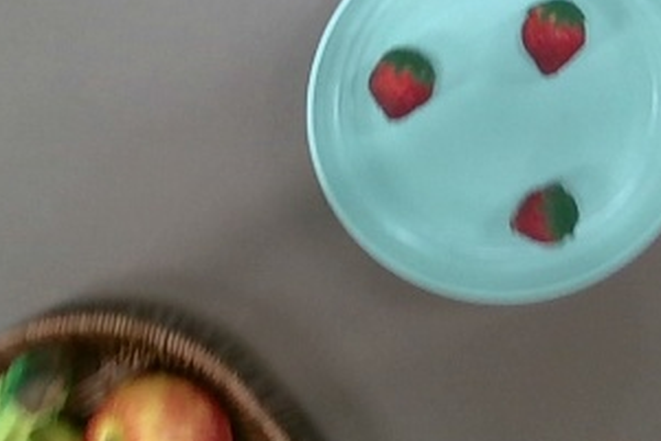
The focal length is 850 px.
(1) Find the true width of the small red strawberry at <554, 29>. Tell me briefly.
Solution: The width of the small red strawberry at <554, 29> is 3.0 cm.
(2) Find the depth of the mint-green plate at <427, 185>. Tell me briefly.
Solution: The mint-green plate at <427, 185> lies at roughly 45.2 cm from the camera.
(3) Estimate the camera's range to the small red strawberry at <554, 29>. Tell me briefly.
Solution: The range from the camera to the small red strawberry at <554, 29> is 40.4 cm.
